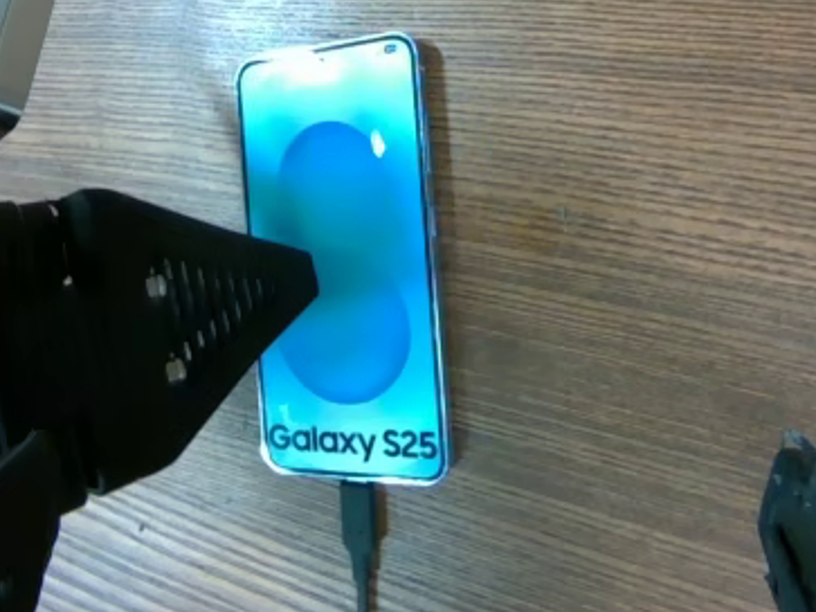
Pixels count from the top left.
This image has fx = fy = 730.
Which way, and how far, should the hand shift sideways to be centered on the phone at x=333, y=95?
Should be 1.1 in to the left.
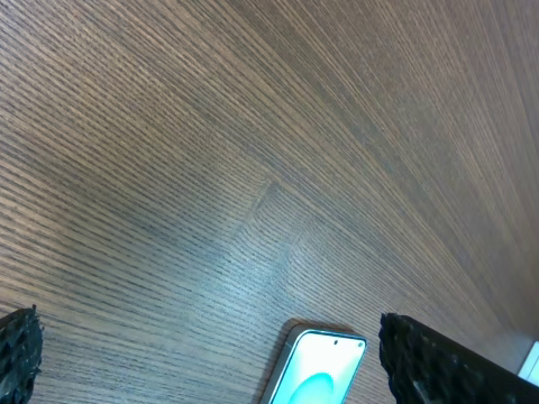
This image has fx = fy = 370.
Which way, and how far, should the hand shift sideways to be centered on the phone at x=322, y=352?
Should be 2.5 in to the right.
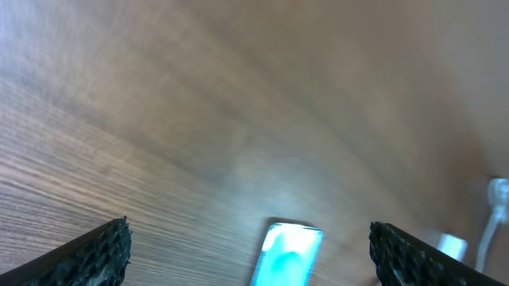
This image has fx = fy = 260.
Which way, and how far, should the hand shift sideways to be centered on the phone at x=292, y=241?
Should be 1.4 in to the right.
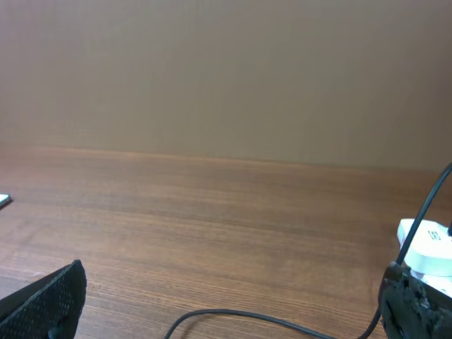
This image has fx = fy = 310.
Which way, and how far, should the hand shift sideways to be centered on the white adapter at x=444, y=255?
Should be 8.1 in to the right.
